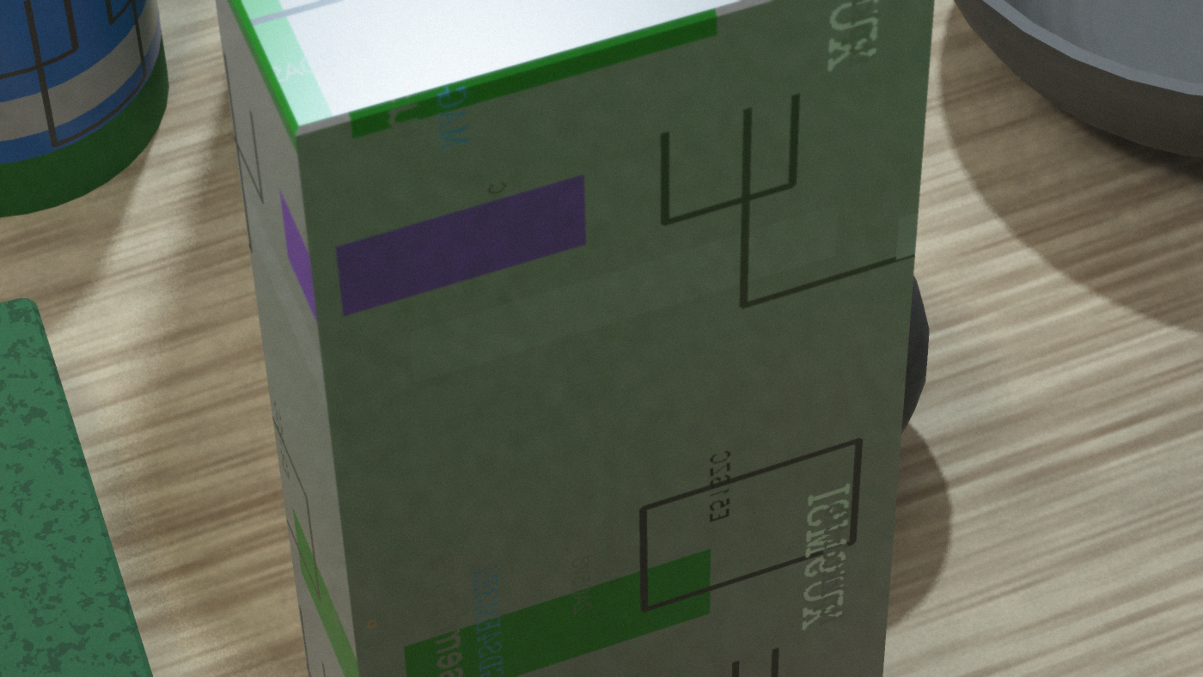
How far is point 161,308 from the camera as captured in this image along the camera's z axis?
0.674 meters

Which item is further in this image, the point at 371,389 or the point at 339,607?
the point at 339,607

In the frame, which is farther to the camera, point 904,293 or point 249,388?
point 249,388

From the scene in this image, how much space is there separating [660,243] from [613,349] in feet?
0.065

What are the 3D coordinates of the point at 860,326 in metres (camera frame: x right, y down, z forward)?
(0.037, -0.002, 0.501)

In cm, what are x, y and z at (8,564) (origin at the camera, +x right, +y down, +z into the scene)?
(-10.0, 3.8, 59.6)

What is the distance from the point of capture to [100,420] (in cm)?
65.6

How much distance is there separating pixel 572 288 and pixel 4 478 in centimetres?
17.1

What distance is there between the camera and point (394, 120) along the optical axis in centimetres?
43.6

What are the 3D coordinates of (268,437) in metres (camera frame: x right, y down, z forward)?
(-0.061, 0.018, 0.653)

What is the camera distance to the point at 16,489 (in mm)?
607

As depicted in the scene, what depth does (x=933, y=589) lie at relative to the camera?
2.059 feet

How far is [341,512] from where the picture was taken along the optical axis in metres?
0.488

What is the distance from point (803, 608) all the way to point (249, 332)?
0.162m

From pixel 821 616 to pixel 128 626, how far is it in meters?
0.118

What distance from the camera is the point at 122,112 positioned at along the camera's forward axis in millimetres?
688

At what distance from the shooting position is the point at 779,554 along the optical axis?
0.535 meters

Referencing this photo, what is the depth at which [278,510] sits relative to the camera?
0.642 m

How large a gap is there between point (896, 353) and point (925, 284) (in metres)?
0.167

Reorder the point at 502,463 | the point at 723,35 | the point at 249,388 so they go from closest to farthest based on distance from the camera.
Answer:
the point at 723,35 → the point at 502,463 → the point at 249,388

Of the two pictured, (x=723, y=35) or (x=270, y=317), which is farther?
(x=270, y=317)

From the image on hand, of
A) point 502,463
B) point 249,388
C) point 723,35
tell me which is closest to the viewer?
point 723,35

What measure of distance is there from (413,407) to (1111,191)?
24.9 centimetres
